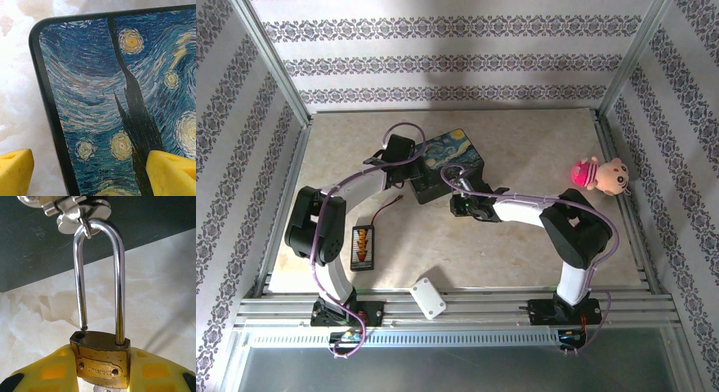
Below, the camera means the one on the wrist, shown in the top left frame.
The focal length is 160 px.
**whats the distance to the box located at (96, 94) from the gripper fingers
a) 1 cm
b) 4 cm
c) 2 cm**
b)

